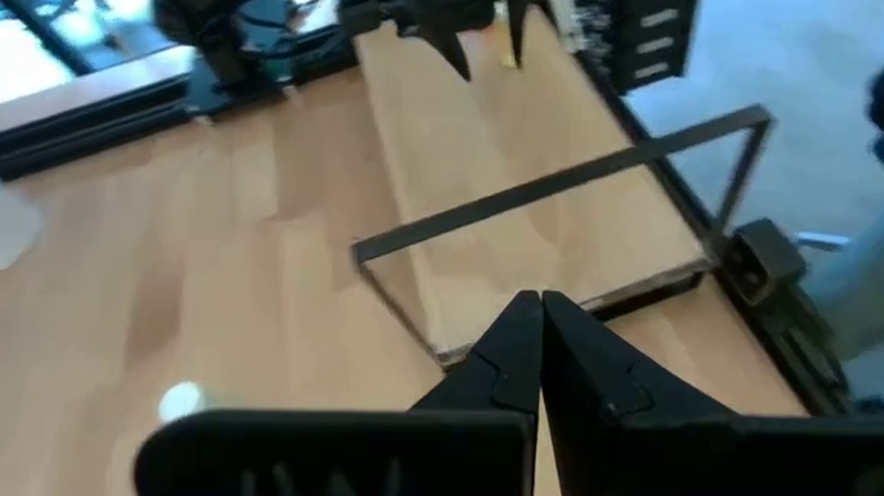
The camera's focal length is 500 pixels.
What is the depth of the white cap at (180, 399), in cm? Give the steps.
Real span ~ 3.0 cm
Edge pixels: (158, 407), (203, 392)
Apparent span = sqrt((203 - 158)**2 + (407 - 392)**2) = 47 px
Depth = focal length * real span / apparent span = 500 * 3.0 / 47 = 31.9 cm
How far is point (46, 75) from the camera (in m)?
2.027
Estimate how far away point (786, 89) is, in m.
1.592
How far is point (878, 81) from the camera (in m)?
0.739
